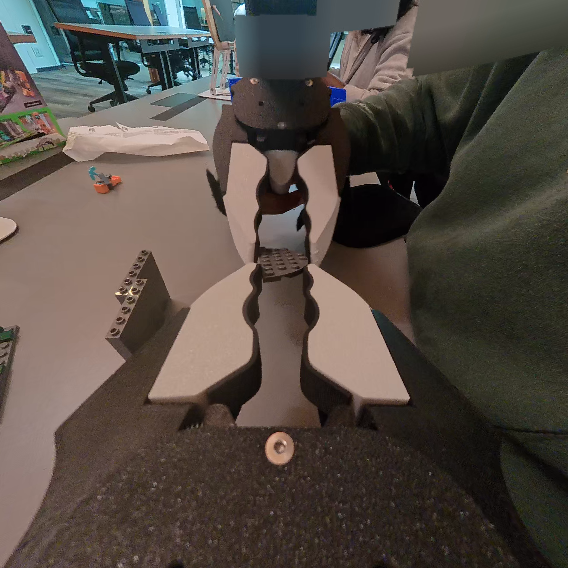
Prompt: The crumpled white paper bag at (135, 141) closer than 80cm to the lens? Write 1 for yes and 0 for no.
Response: 1

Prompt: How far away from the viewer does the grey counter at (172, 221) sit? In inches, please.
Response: Somewhere near 12.9in.

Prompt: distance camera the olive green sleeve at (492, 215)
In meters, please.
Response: Approximately 0.183m.

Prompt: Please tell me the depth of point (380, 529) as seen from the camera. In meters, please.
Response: About 0.039m.

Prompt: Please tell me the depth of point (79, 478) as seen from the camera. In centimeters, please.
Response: I'd say 4.7cm.

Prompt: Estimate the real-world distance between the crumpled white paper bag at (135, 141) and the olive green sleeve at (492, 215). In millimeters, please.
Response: roughly 554mm

